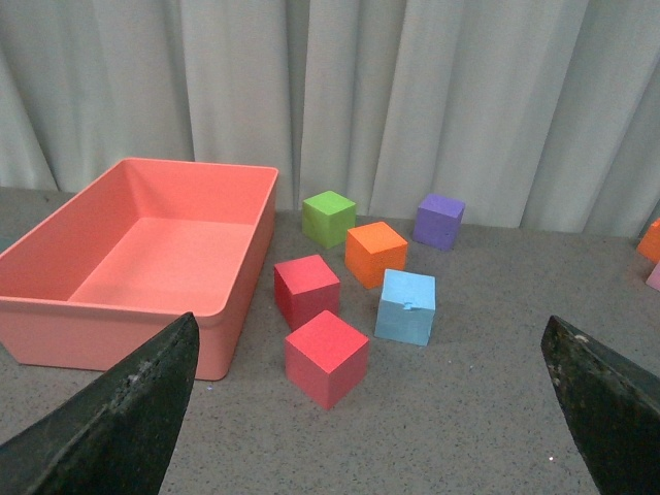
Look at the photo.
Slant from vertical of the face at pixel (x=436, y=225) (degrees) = 2
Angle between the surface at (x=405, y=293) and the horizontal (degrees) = 1
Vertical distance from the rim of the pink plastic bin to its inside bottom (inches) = 3.9
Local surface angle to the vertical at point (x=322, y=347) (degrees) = 89
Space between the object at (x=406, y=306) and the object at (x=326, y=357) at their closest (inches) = 2.3
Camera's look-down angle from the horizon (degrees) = 33
